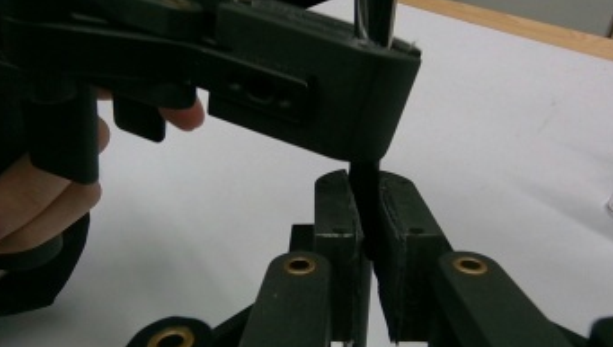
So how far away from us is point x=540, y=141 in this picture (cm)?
28 cm.

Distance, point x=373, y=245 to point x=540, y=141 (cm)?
24 cm.

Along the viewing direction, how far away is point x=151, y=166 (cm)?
32 cm.

